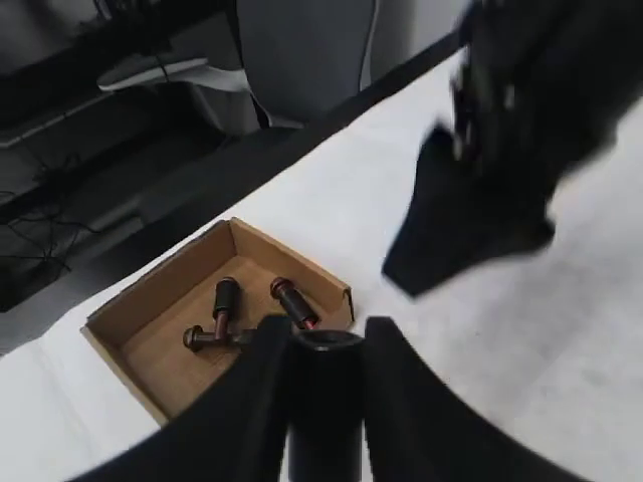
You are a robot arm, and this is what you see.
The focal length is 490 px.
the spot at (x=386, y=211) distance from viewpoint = 49 centimeters.
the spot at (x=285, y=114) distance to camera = 120 centimeters.
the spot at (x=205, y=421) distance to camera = 7 centimeters.
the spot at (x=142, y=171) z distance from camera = 207 centimeters.
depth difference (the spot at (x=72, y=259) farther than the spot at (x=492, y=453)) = 164 centimeters.
